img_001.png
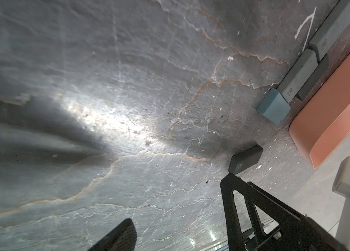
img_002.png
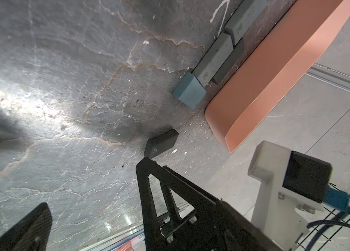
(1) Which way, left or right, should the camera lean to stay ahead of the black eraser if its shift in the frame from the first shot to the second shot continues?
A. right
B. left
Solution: B
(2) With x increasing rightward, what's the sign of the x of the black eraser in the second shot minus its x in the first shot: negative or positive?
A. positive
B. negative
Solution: B
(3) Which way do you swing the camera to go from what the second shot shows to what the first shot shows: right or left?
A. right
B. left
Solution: B
